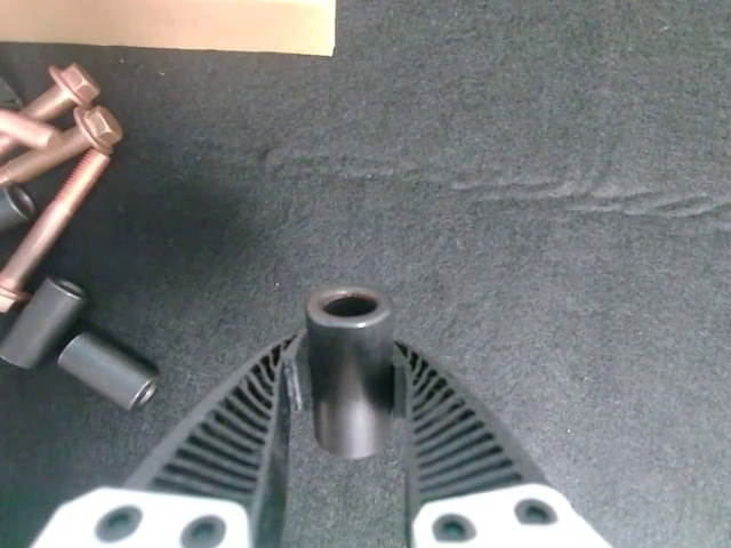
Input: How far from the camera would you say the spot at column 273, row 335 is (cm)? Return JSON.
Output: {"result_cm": 21.6}
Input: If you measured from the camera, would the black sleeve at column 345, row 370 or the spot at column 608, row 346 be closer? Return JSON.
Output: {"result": "black sleeve at column 345, row 370"}
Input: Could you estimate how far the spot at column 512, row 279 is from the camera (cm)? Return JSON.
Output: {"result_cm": 22.3}
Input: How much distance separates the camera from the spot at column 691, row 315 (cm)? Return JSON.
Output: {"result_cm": 22.4}
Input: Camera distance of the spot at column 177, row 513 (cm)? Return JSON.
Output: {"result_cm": 7.4}
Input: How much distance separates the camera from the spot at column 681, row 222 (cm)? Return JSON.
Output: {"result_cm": 22.8}
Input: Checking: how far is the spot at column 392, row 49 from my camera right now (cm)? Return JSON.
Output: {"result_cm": 23.2}
